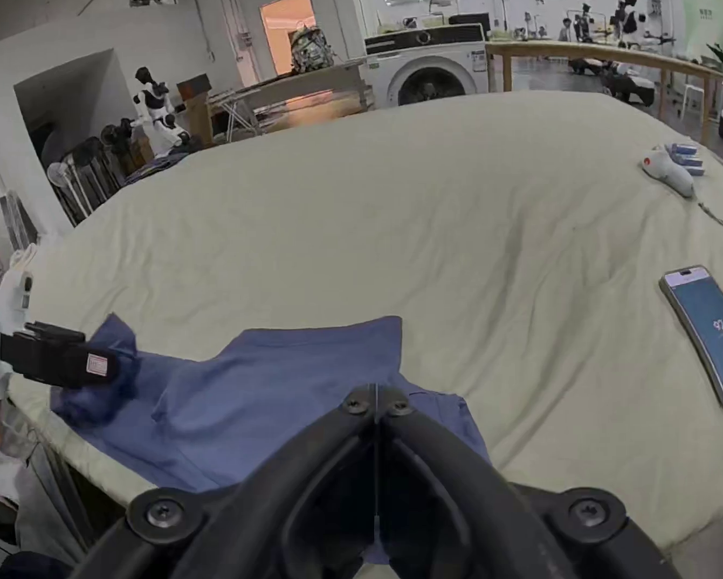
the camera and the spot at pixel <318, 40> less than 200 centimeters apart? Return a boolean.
true
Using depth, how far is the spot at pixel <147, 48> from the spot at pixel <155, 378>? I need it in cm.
approx. 621.5 centimeters
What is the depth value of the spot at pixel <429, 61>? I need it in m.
approx. 1.158 meters
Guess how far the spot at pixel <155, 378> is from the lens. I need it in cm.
approx. 27.2 centimeters
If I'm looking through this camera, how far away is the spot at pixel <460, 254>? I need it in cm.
approx. 31.8 centimeters
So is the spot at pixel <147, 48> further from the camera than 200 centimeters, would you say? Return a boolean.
true
